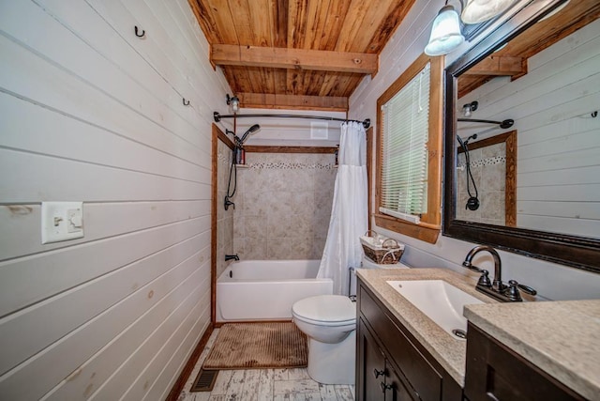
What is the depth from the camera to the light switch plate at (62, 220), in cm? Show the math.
Edges: (40, 222), (83, 222)
Actual span across the view ~ 13.1 cm
Span in pixels = 83 - 40 = 43 px
Focal length ~ 220 px
Depth = focal length * actual span / span in pixels = 220 * 13.1 / 43 = 67.0 cm
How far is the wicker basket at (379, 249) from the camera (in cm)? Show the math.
Edges: (359, 240), (404, 251)
Actual span across the view ~ 33.2 cm
Span in pixels = sqrt((404 - 359)**2 + (251 - 240)**2) = 46 px
Depth = focal length * actual span / span in pixels = 220 * 33.2 / 46 = 158.8 cm
